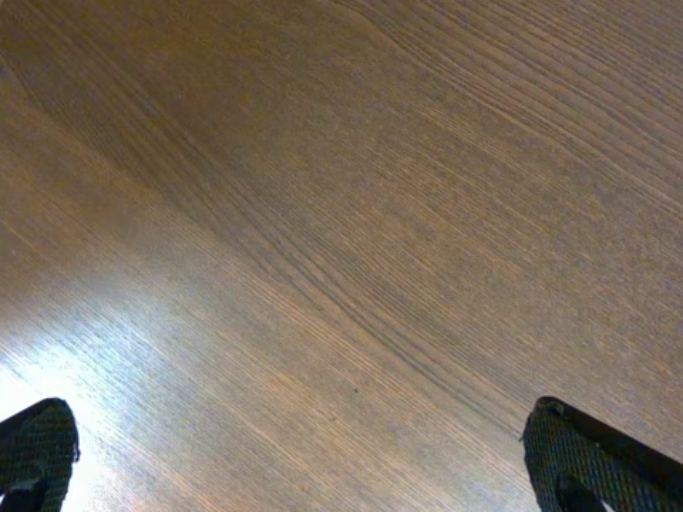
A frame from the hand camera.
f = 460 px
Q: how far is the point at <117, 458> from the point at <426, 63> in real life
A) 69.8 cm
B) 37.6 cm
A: B
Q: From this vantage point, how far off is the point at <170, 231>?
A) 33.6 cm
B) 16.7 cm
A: A
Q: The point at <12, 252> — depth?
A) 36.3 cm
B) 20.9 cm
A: A
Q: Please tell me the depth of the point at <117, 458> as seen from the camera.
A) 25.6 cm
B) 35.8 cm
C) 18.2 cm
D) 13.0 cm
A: B
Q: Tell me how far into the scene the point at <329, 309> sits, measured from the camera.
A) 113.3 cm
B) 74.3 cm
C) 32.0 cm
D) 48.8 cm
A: C
